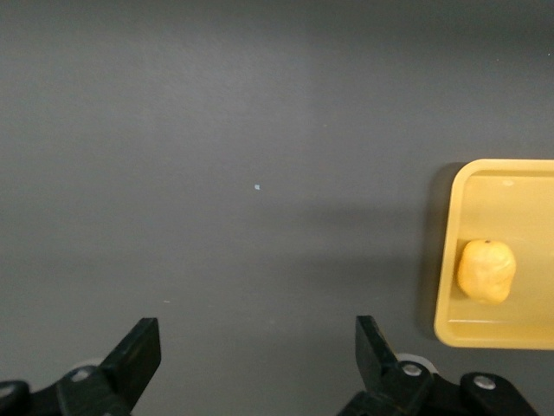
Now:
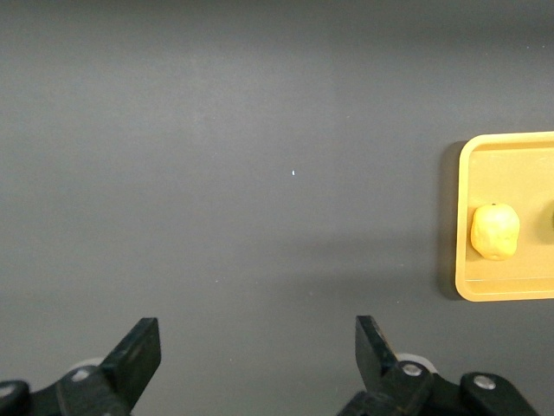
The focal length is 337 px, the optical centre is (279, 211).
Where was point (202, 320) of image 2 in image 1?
hidden
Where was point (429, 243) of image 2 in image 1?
[409, 277]
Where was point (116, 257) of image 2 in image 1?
[54, 267]
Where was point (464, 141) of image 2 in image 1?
[460, 164]
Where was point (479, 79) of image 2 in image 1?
[485, 90]
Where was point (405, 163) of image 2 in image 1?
[389, 184]
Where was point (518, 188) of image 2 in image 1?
[518, 222]
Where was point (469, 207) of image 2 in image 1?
[459, 239]
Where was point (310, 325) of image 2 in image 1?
[268, 356]
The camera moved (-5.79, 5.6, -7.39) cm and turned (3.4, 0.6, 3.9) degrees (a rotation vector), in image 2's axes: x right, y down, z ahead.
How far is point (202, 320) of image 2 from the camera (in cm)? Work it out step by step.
In image 1: hidden, so can't triangulate
Depth: about 56.4 cm
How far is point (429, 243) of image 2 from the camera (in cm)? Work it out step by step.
In image 1: (409, 277)
Lens distortion: small
With the camera's turn undone = (409, 277) rotated by (-3.4, -0.6, -3.9) degrees = (411, 289)
Parallax in y = 289 - 243 = 46 px
Pixels from centre = 289 - 211 = 78 px
Depth = (focal length * move down - pixels from centre * move ahead) / parallax = (337 * 5.6 - 78 * (-7.39)) / 46 = (1887.2 - (-576.42)) / 46 = 2463.62 / 46 = 53.6 cm
